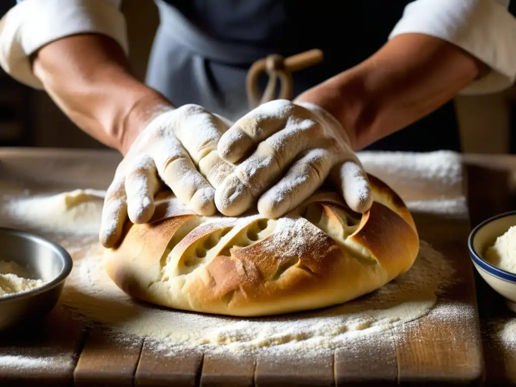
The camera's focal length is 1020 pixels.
Is the bread dough loaf out past 1 m from the camera?
Answer: no
From where the camera sits, does the spot at pixel column 375, row 302 lie nearer than the spot at pixel column 78, row 62?
Answer: yes
Compare the spot at pixel column 444, row 272 with the spot at pixel column 16, row 211: which one is closer to the camera?
Answer: the spot at pixel column 444, row 272
how far is the bread dough loaf at column 266, row 255 from the spot at pixel column 444, row 272 in real life
Use m. No need to be exact.
Answer: 0.18 m
If you stretched a string from the spot at pixel column 78, row 62 straight to the spot at pixel column 16, row 211, how long would it be, in m? No need to be exact.
Answer: 0.17 m
